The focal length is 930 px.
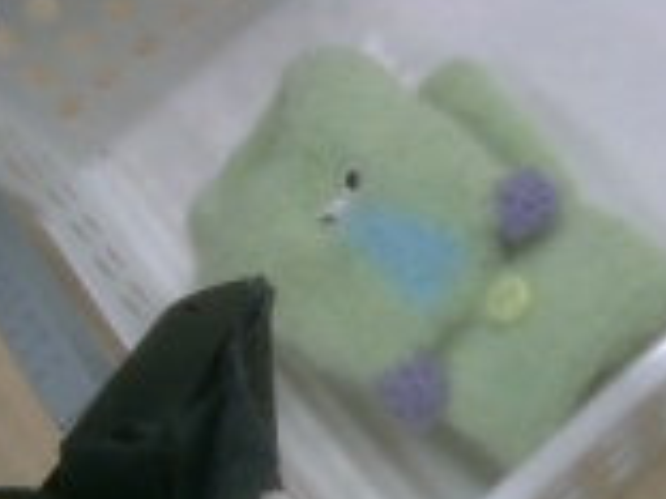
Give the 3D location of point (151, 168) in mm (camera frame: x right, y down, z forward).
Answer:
(-56, -25, 301)

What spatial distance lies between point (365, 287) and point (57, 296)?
0.205 ft

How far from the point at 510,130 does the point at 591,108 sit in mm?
53

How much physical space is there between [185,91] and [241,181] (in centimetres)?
9.0

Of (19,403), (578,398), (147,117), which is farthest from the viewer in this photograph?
(147,117)

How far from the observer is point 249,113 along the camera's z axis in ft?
0.975

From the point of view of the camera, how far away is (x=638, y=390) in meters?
0.136

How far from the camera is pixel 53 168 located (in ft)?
0.899

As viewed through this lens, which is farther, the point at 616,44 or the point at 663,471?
the point at 616,44

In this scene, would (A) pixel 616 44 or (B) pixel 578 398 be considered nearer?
(B) pixel 578 398

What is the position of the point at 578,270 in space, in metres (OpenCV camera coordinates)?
(0.053, 0.005, 0.195)

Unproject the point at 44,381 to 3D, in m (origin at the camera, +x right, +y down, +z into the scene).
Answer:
(-0.052, 0.024, 0.176)

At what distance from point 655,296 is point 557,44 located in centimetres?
10.7

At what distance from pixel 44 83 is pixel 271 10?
0.076 m

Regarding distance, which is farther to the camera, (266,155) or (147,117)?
(147,117)

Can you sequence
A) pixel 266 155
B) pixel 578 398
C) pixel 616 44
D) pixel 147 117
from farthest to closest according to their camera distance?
pixel 147 117 > pixel 616 44 > pixel 266 155 > pixel 578 398

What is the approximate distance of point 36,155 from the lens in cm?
27.0

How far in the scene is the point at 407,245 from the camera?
20.2cm

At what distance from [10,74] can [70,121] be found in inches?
0.95

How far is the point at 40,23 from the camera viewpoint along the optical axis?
0.898ft

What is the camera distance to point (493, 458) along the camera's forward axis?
0.718 ft

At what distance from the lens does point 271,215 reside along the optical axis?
21.8 centimetres

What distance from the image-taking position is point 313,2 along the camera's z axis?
0.309m
